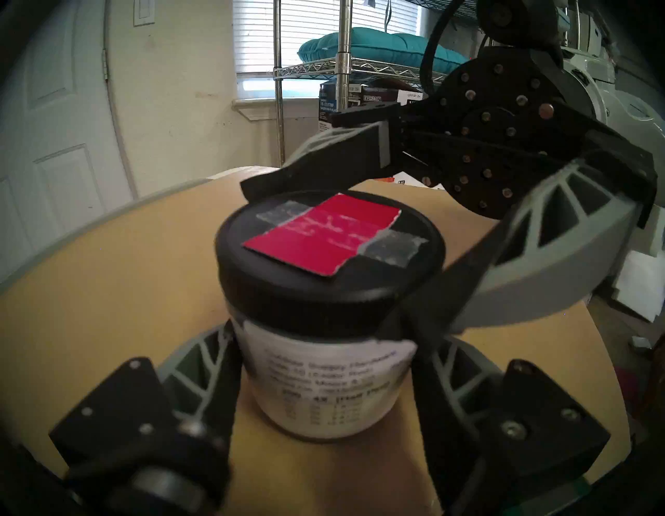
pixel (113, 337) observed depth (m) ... 0.128
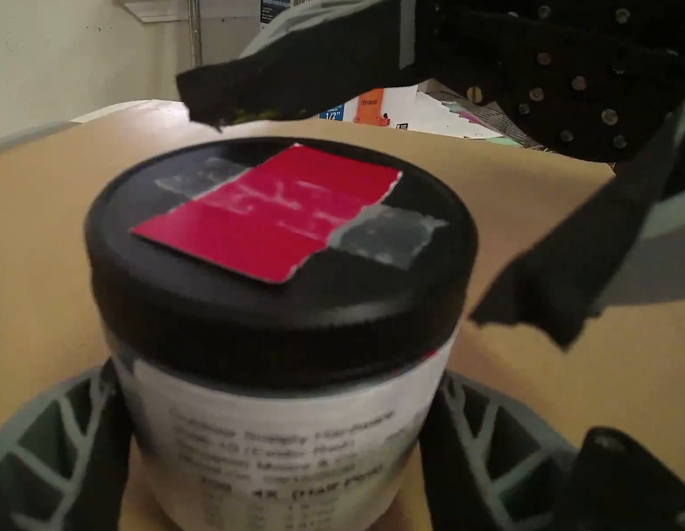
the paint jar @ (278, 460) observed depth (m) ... 0.071
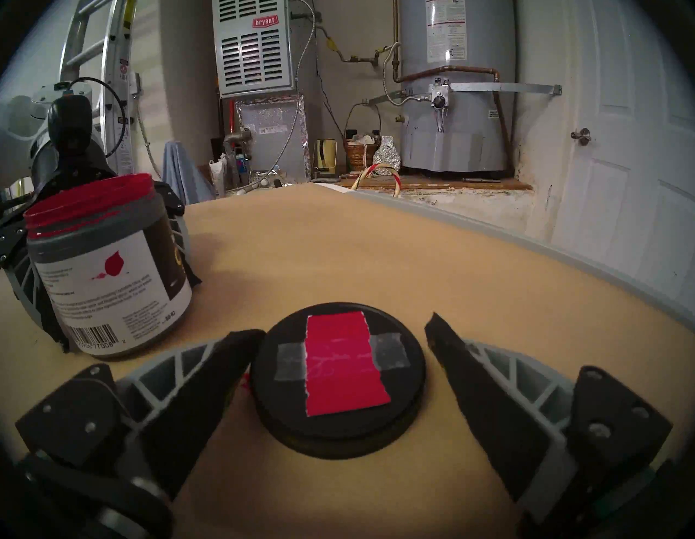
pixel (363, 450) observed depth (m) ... 0.082
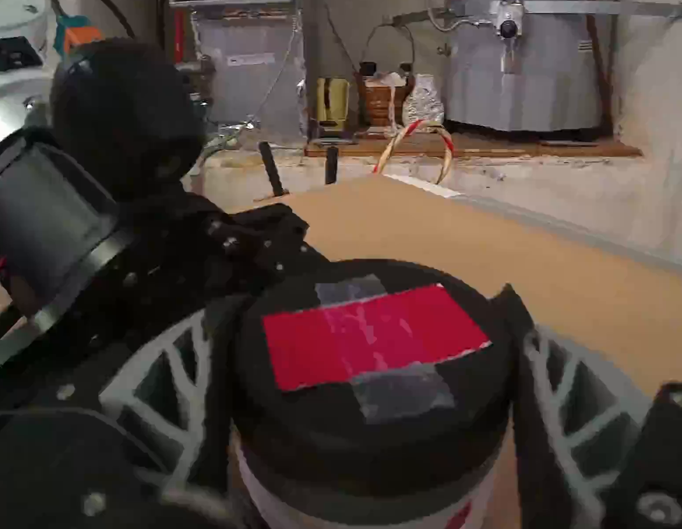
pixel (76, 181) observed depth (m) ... 0.129
